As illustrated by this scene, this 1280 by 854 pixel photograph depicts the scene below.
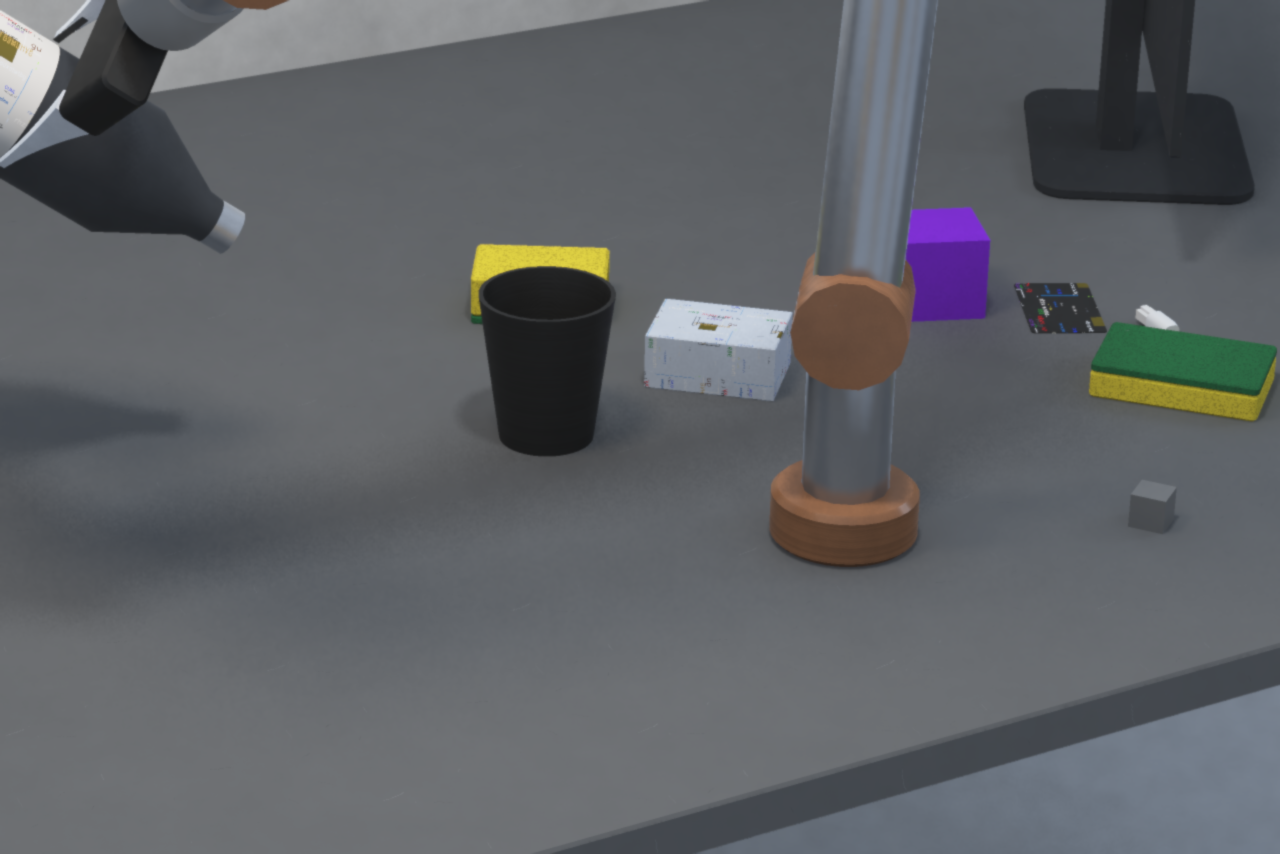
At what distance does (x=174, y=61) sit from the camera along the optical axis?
9.375 ft

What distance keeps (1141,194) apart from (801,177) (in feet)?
0.859

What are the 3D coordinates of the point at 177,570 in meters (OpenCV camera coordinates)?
(-0.281, 0.087, 2.126)

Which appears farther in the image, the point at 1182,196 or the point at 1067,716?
the point at 1182,196

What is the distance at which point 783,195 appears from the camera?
2683 millimetres

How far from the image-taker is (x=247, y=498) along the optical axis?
2213mm

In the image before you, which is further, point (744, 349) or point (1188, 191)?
point (1188, 191)

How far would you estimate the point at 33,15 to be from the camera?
9.123ft

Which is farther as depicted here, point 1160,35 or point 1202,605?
point 1160,35

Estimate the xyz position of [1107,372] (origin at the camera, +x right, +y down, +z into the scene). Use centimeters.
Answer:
(31.5, -3.7, 235.6)

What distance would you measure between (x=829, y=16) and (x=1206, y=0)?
1.127 ft

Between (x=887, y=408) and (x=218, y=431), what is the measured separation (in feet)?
1.512

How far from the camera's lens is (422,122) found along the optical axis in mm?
2809

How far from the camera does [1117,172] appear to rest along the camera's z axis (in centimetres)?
271.1

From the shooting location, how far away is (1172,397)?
7.704 feet

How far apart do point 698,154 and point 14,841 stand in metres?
1.071

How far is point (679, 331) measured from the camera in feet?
7.739
